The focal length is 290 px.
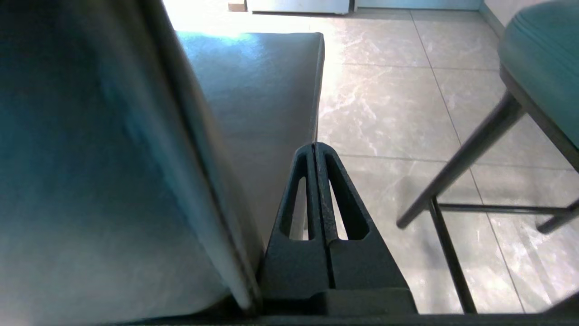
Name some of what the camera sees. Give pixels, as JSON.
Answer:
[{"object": "backrest", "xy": [91, 158]}]

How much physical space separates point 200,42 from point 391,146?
0.84 metres

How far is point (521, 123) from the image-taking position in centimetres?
113.5

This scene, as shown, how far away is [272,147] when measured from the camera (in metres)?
0.27

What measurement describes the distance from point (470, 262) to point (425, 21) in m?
1.48

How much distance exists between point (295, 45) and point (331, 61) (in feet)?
3.70

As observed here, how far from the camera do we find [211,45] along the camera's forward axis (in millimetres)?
408

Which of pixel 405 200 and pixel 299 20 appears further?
pixel 299 20

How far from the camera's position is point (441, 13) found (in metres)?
1.76

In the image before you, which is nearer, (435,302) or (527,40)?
(527,40)

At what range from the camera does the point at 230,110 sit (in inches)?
12.06

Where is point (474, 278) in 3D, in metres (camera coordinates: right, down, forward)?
(0.486, 0.304, 0.764)

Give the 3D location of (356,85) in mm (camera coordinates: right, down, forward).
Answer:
(300, -355, 1335)

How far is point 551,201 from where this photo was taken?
0.92 m

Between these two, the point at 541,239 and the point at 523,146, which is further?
the point at 523,146

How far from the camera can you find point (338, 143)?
109.3cm

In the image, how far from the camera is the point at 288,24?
172.5 centimetres

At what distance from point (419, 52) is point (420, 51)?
0.01 metres
